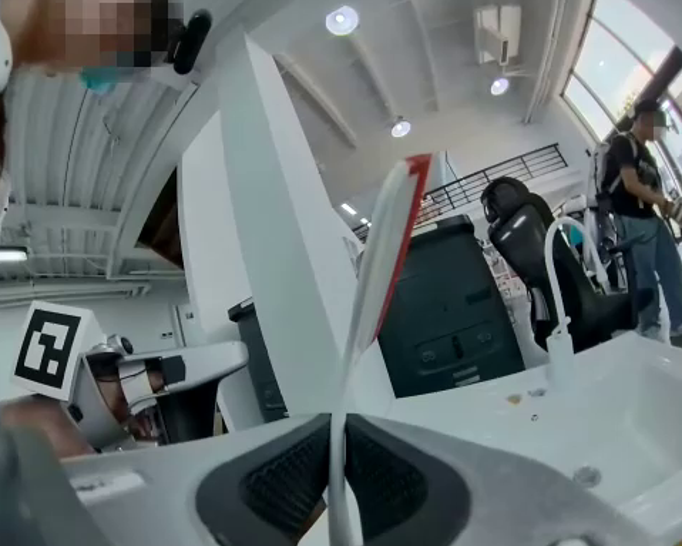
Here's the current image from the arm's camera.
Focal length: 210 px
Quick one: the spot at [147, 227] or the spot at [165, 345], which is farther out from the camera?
The spot at [165, 345].
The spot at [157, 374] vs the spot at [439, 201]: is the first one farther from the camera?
No.
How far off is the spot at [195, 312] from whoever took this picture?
109.2 cm.
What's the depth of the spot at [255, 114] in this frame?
59.5 cm.
